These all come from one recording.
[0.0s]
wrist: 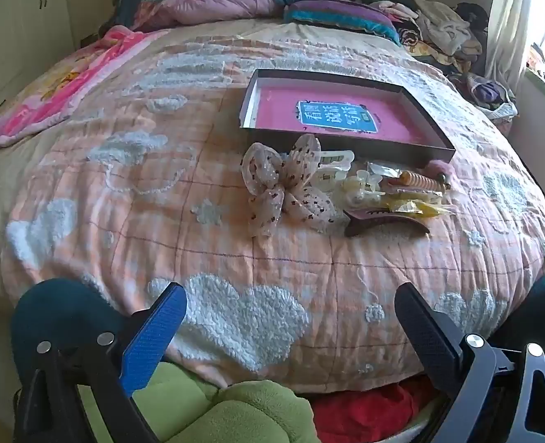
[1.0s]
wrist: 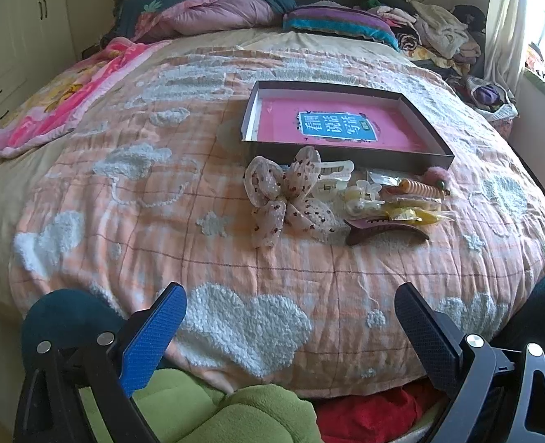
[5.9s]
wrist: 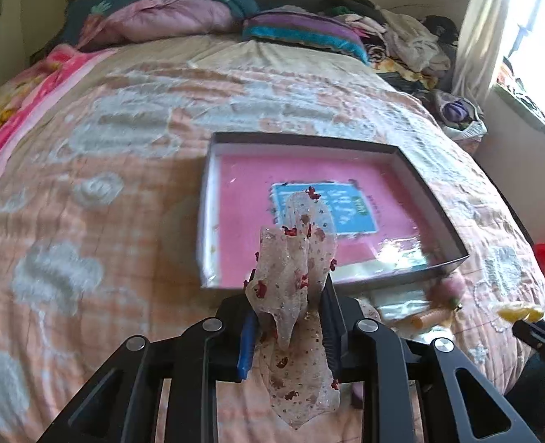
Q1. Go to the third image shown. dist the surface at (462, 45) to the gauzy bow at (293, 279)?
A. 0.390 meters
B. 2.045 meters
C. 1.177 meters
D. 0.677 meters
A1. B

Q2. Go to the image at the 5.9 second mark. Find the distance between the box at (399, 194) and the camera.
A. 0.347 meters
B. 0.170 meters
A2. A

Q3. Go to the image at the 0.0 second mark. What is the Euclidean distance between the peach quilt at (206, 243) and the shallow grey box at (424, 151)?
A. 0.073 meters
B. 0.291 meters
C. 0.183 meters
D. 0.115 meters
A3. B

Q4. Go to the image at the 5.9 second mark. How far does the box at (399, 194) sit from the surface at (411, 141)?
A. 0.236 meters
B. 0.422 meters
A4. A

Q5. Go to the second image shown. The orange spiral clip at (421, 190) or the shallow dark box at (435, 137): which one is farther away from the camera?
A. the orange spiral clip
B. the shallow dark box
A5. B

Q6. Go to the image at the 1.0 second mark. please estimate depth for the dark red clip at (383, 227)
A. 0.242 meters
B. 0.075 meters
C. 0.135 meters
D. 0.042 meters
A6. A

